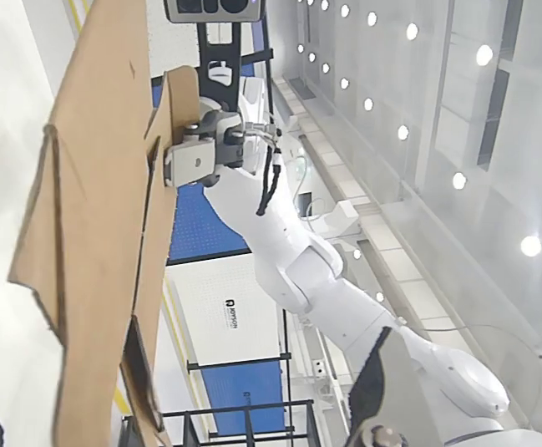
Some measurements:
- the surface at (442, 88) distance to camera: 531.8 centimetres
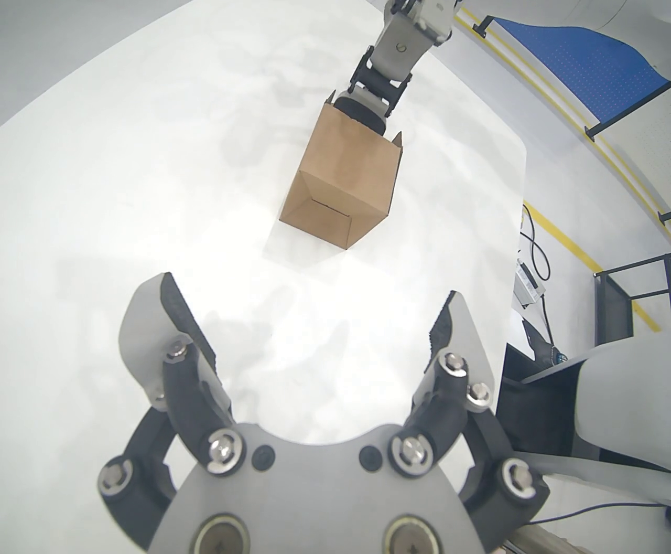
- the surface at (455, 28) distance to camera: 193.5 centimetres
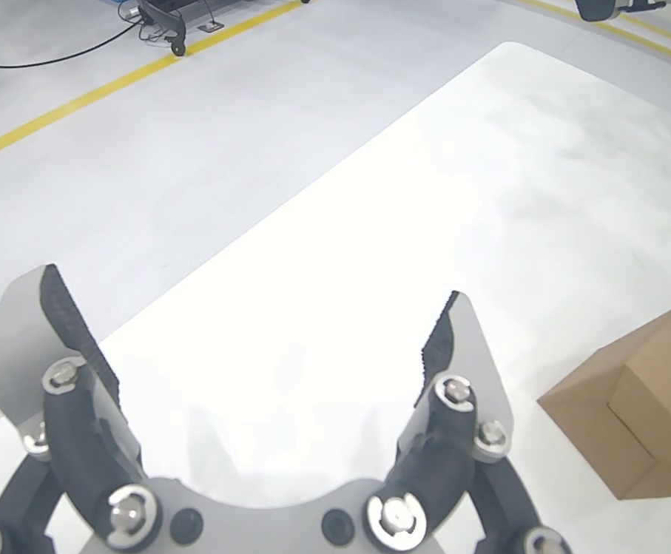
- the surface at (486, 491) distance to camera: 8.2 centimetres
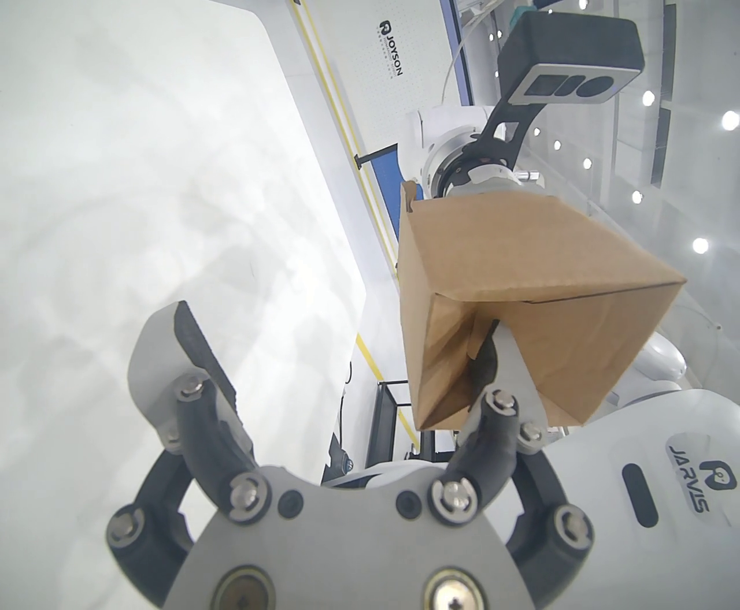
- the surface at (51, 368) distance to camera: 15.5 centimetres
